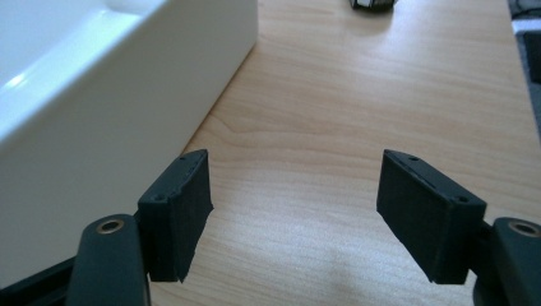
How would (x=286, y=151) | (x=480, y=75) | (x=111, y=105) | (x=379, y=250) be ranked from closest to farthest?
1. (x=111, y=105)
2. (x=379, y=250)
3. (x=286, y=151)
4. (x=480, y=75)

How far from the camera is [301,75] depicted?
218 mm

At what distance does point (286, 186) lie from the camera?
166mm

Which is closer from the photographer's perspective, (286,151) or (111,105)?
(111,105)

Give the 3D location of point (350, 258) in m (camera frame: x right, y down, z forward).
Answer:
(0.041, 0.054, 0.141)

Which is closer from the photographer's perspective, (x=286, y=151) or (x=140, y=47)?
(x=140, y=47)

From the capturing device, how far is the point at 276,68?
22.5 cm

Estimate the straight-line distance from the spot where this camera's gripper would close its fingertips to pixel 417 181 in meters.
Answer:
0.047

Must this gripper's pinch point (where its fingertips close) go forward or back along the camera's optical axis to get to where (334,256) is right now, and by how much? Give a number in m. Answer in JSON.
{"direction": "forward", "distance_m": 0.030}

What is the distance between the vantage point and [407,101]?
0.647ft

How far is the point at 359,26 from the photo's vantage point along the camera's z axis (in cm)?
25.0

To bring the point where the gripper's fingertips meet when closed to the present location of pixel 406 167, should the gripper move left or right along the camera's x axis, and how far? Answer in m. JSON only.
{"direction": "right", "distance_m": 0.033}

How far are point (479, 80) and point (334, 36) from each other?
11.6cm

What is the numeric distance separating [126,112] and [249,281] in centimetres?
10.1

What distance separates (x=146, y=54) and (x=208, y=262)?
10.8 cm

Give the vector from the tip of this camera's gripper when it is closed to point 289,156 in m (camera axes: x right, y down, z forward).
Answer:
(0.003, -0.004, 0.065)

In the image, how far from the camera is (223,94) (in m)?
0.212

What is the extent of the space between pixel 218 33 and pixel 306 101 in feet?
0.251

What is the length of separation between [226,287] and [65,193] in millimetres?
83

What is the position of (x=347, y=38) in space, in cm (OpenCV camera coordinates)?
(6.7, -9.9, 24.0)

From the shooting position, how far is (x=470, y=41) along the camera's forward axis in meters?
0.229

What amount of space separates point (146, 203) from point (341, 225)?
4.42 inches

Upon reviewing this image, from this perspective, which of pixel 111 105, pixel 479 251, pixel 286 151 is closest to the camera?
pixel 479 251

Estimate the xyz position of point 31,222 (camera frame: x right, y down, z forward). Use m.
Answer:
(-0.076, 0.022, 0.088)

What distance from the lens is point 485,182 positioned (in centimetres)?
15.9

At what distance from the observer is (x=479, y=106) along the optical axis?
0.191 meters

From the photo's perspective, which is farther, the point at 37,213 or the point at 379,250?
the point at 379,250
